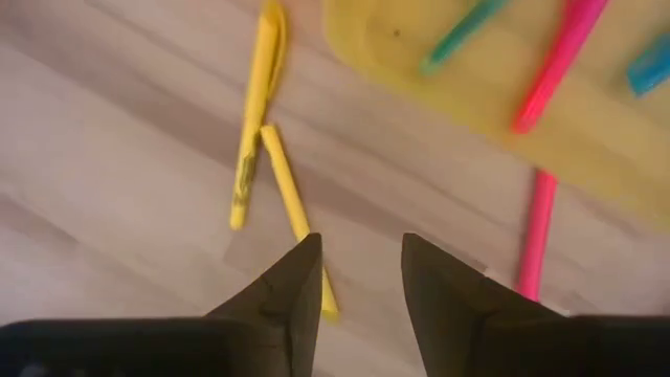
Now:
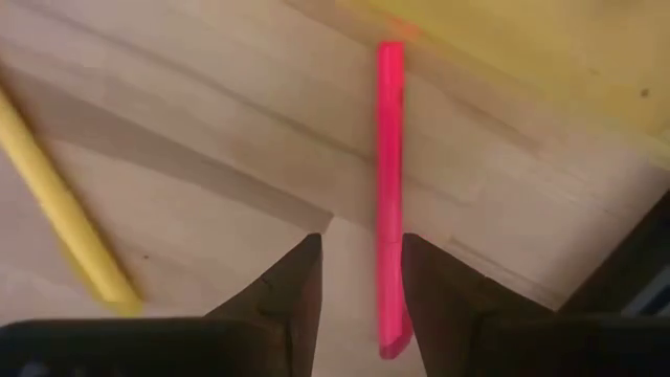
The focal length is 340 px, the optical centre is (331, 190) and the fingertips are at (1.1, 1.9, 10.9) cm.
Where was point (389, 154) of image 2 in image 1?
[539, 234]
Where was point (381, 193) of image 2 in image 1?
[528, 257]
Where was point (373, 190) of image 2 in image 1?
[520, 254]
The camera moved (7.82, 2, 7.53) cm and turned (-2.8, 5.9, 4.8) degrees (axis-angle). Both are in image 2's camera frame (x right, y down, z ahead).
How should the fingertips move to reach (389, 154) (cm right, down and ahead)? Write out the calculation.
Match in image 1: (539, 234)
Lens distortion: small
With the camera's turn undone = (539, 234) rotated by (2.8, -5.9, -4.8) degrees = (495, 200)
Parallax in x = 495 − 389 = 106 px
Pixels from centre = 495 − 331 = 164 px
Depth = (focal length × move right − pixels from centre × move ahead) ÷ parallax = (340 × 7.82 − 164 × 7.53) ÷ 106 = (2658.8 − 1234.92) ÷ 106 = 1423.88 ÷ 106 = 13.4 cm
Right of the camera = (x − centre x) × depth ÷ focal length = (389 − 331) × 13.4 ÷ 340 = 2.3 cm
Down from the camera = (y − centre y) × depth ÷ focal length = (154 − 190) × 13.4 ÷ 340 = -1.4 cm
Offset = (right, down, depth) − fingertips = (2.3, -1.4, 13.4) − (1.1, 1.9, 10.9) = (1.2, -3.3, 2.5) cm
Is that point where the fingertips would close? no
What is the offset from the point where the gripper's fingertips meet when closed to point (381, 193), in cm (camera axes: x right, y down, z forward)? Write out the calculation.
Match in image 1: (528, 257)
Lens distortion: small
With the camera's turn undone = (528, 257) rotated by (2.8, -5.9, -4.8) degrees = (486, 223)
Parallax in x = 486 − 381 = 105 px
Pixels from centre = 486 − 331 = 155 px
Depth = (focal length × move right − pixels from centre × move ahead) ÷ parallax = (340 × 7.82 − 155 × 7.53) ÷ 105 = (2658.8 − 1167.15) ÷ 105 = 1491.65 ÷ 105 = 14.2 cm
Right of the camera = (x − centre x) × depth ÷ focal length = (381 − 331) × 14.2 ÷ 340 = 2.1 cm
Down from the camera = (y − centre y) × depth ÷ focal length = (193 − 190) × 14.2 ÷ 340 = 0.1 cm
Offset = (right, down, depth) − fingertips = (2.1, 0.1, 14.2) − (1.1, 1.9, 10.9) = (1.0, -1.8, 3.3) cm
Is that point where the fingertips would close? no
